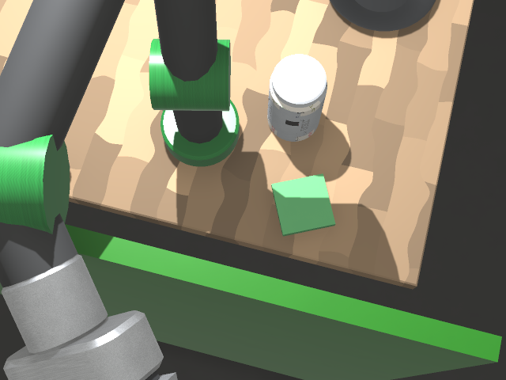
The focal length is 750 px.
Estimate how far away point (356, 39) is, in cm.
102.6
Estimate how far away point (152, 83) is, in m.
0.78
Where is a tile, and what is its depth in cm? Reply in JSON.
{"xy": [303, 204], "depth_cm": 95.2}
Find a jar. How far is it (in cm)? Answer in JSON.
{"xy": [296, 97], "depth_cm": 86.4}
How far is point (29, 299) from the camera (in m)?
0.53
